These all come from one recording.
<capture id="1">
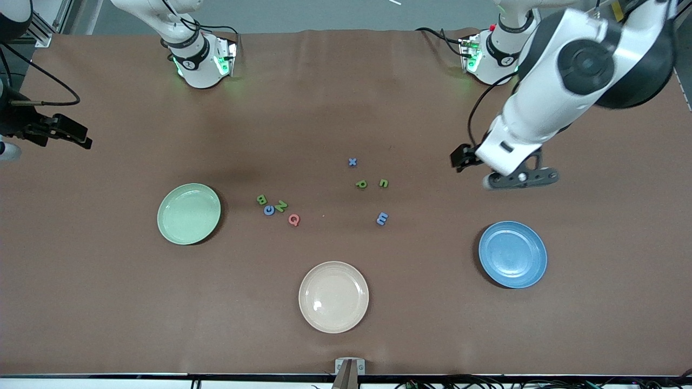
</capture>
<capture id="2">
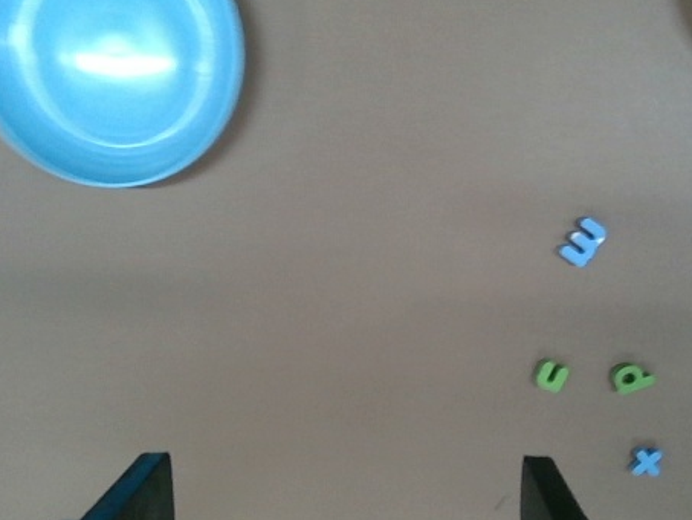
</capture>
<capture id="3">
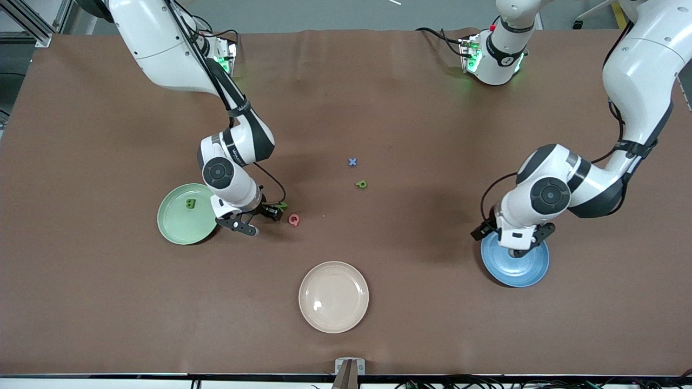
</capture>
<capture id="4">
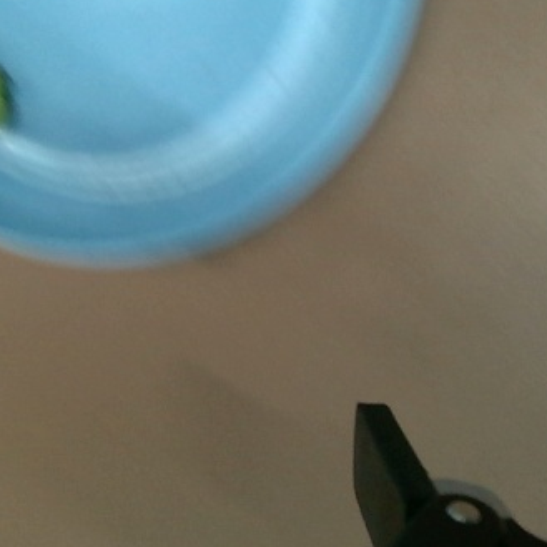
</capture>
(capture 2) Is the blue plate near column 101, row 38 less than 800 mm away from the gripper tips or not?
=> Yes
